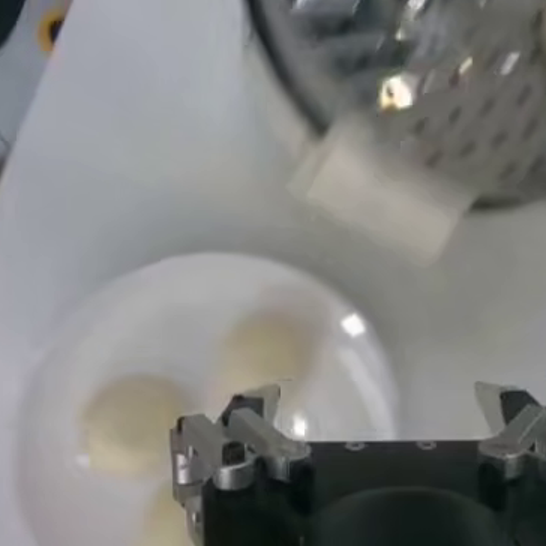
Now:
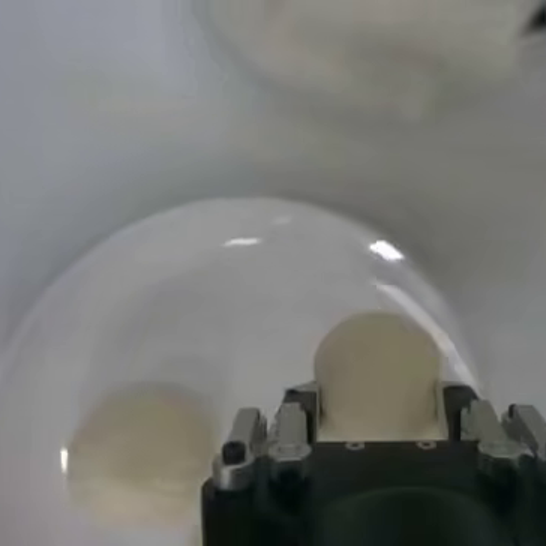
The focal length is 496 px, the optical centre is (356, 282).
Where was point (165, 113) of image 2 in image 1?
[213, 182]
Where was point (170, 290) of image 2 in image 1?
[184, 314]
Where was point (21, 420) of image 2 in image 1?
[52, 386]
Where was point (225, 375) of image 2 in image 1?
[209, 386]
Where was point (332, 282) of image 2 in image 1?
[305, 336]
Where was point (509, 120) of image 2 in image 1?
[472, 241]
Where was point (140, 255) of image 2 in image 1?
[169, 285]
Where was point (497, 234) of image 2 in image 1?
[441, 325]
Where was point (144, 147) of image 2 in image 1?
[191, 204]
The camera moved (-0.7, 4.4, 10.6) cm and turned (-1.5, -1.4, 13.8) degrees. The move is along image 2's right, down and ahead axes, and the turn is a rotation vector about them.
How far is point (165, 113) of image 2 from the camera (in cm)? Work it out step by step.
Same point in image 1: (213, 182)
Lens distortion: small
Without the rotation = (213, 182) rotated by (1.5, 1.4, -13.8) degrees = (204, 205)
Shift in y = 205 - 113 = 92 px
Pixels from centre = 205 - 282 = -77 px
Depth = (focal length * move down - pixels from centre * move ahead) / shift = (496 * 4.4 - (-77) * 10.6) / 92 = (2182.4 - (-816.2)) / 92 = 2998.6 / 92 = 32.6 cm
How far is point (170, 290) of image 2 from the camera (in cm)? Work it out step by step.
Same point in image 1: (184, 314)
Lens distortion: small
Without the rotation = (184, 314) rotated by (1.5, 1.4, -13.8) degrees = (209, 339)
Shift in y = 339 - 290 = 49 px
Pixels from centre = 339 - 282 = 57 px
Depth = (focal length * move down - pixels from centre * move ahead) / shift = (496 * 4.4 - 57 * 10.6) / 49 = (2182.4 - 604.2) / 49 = 1578.2 / 49 = 32.2 cm
